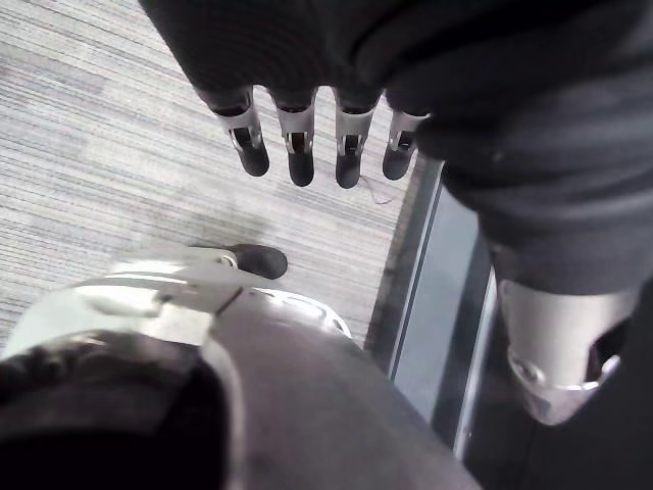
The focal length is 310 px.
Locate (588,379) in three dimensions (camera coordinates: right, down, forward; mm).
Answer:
(62, 31, 77)

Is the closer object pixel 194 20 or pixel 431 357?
pixel 194 20

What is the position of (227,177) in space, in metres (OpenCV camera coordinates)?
(-0.187, -0.131, 0.530)

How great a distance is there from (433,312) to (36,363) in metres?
0.522

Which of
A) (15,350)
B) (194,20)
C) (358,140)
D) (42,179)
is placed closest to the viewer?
(194,20)

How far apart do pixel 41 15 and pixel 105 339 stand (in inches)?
24.92

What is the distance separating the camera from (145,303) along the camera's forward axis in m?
0.129

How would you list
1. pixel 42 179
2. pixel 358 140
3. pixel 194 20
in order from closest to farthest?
1. pixel 194 20
2. pixel 358 140
3. pixel 42 179

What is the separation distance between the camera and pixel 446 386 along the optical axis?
0.560 metres

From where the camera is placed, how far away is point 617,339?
0.236 feet

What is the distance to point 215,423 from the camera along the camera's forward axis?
8.3 cm

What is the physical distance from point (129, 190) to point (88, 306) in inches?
17.83

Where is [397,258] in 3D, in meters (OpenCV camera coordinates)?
(0.122, 0.009, 0.624)

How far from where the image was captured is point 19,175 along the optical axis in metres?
0.455

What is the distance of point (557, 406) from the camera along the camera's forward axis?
3.35 inches

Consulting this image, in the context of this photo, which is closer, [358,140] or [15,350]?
[15,350]

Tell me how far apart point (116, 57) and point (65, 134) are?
0.464ft

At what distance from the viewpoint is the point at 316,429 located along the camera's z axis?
84mm

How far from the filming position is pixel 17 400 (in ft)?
0.263

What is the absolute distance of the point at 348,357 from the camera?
12.5 centimetres

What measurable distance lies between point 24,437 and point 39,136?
57.9 centimetres

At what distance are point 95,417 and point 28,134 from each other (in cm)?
58.8

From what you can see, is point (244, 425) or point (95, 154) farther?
point (95, 154)
